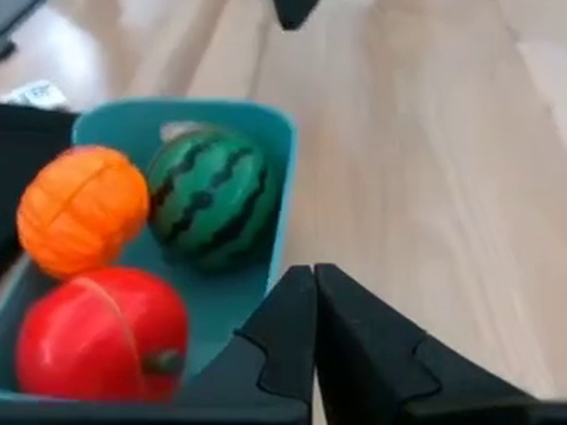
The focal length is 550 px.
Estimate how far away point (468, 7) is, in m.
0.459
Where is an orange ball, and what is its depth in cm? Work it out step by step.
Pixel: (81, 208)
Edge pixels: (34, 258), (130, 162)
Size in pixels = √((130 - 34)² + (258 - 162)²) = 136 px
True size ≈ 5.1 cm
Distance = focal length × true size / size in pixels = 550 × 5.1 / 136 = 20.6 cm
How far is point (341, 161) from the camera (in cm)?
31.5
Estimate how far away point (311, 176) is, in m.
0.306
